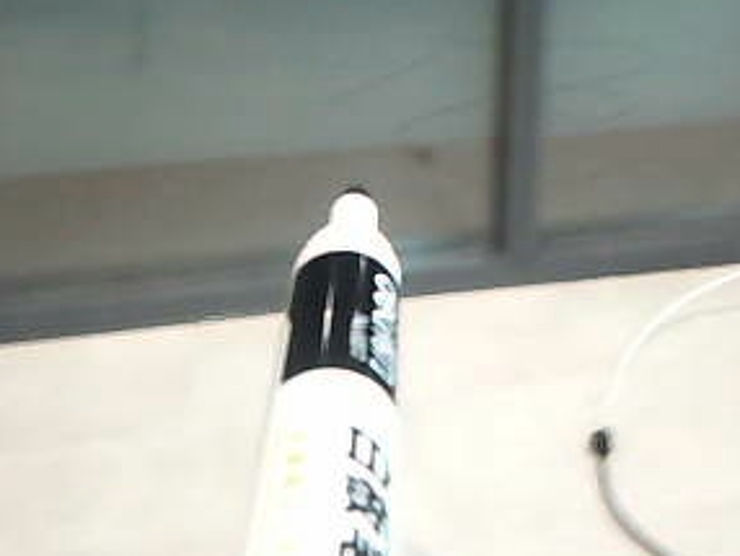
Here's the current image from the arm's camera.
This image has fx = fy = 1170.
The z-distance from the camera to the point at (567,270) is 2034 mm.
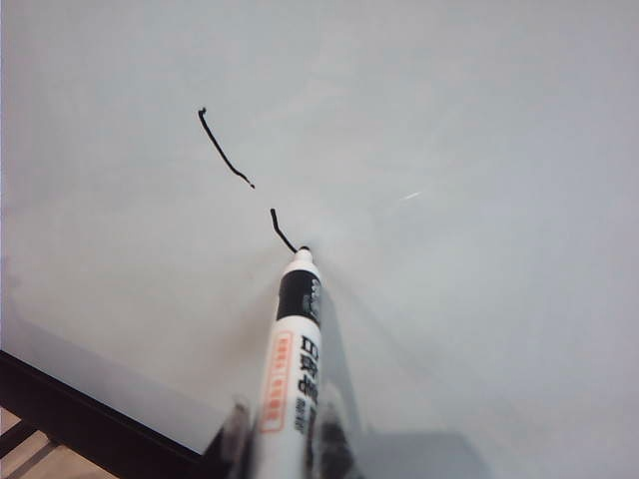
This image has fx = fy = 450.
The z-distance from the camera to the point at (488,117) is 133 mm.
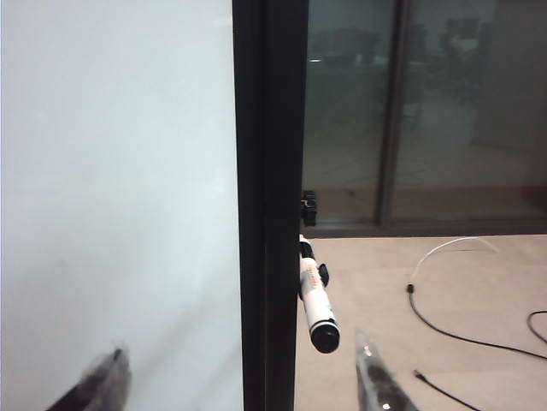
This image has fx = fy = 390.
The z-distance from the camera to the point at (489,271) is 1789 mm.
